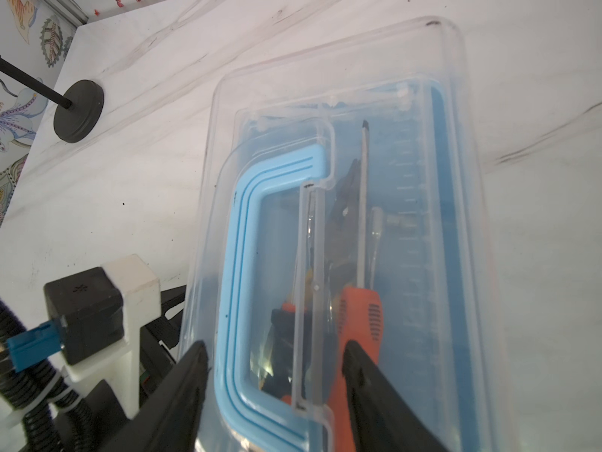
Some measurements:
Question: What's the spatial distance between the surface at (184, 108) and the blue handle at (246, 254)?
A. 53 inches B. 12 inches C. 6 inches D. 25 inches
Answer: B

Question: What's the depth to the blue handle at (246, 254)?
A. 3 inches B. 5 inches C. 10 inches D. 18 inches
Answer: B

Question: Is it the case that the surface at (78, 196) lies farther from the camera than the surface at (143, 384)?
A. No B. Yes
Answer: B

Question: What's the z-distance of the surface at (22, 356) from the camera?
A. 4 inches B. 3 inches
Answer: A

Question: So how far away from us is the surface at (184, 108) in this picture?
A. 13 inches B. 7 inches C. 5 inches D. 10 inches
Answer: A

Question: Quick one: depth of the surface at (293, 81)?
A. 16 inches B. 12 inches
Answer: B

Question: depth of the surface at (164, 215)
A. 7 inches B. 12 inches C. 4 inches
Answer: B

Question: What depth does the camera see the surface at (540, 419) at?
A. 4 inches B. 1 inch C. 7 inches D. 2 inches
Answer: C

